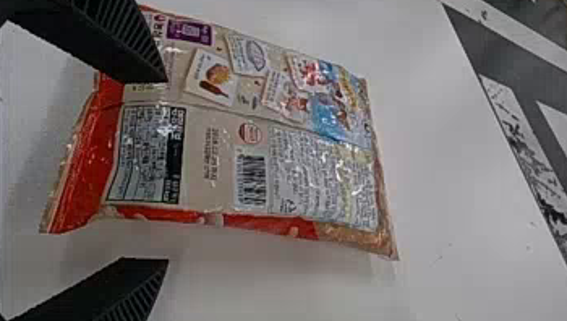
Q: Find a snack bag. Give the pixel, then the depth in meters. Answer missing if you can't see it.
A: x=222, y=149, 0.20 metres
